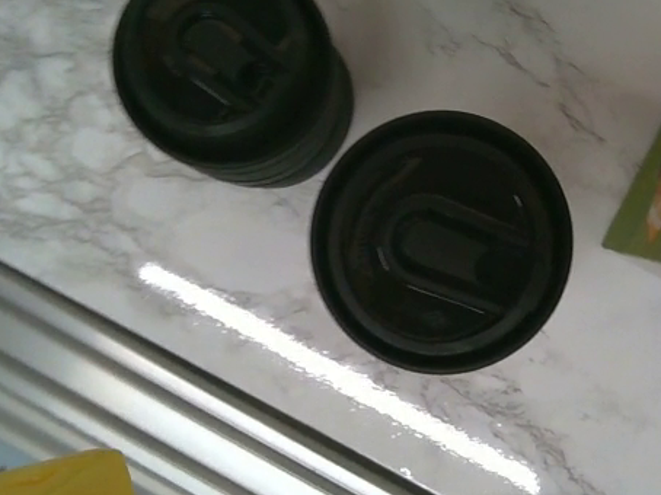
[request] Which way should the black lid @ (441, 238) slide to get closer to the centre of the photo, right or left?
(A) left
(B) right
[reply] A
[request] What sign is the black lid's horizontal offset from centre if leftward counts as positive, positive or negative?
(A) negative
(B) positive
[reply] A
